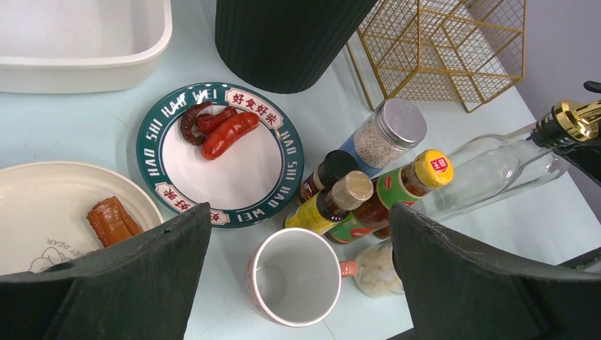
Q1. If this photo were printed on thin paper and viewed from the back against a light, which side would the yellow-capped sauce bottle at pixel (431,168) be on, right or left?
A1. left

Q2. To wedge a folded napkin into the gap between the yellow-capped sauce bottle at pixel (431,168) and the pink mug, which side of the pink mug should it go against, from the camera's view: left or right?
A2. right

